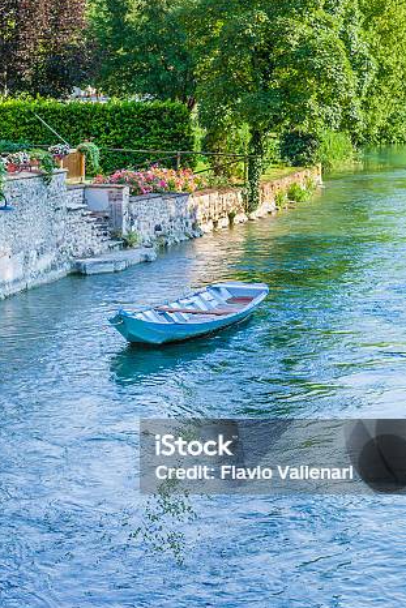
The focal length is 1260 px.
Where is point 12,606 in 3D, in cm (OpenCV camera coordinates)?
(-169, 268, 1108)

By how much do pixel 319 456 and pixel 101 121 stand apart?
25888 mm

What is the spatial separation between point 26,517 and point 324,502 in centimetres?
320

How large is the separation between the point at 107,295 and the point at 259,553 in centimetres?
1402

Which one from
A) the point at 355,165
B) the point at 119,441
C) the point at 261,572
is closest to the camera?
the point at 261,572

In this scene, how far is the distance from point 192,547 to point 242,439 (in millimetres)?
3771

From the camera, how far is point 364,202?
4097 centimetres

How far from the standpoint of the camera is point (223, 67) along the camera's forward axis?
132 ft

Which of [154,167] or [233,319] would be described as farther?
[154,167]

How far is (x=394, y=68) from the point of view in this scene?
203 ft

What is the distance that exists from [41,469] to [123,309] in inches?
309

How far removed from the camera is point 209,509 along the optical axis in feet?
43.9

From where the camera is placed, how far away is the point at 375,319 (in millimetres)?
23238

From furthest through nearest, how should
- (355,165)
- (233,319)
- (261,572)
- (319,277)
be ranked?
(355,165), (319,277), (233,319), (261,572)

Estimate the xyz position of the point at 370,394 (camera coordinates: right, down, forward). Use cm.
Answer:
(238, 129, 1791)

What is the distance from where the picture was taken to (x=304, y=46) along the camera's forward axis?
38.6 meters

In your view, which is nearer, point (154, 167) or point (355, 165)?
point (154, 167)

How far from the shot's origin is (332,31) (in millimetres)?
39582

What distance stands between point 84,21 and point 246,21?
1373cm

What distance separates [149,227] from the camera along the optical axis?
32.2 meters

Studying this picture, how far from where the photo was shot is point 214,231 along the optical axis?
35975 mm

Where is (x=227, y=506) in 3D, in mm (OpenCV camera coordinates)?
(266, 2176, 13437)

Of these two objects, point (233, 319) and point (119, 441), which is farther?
point (233, 319)
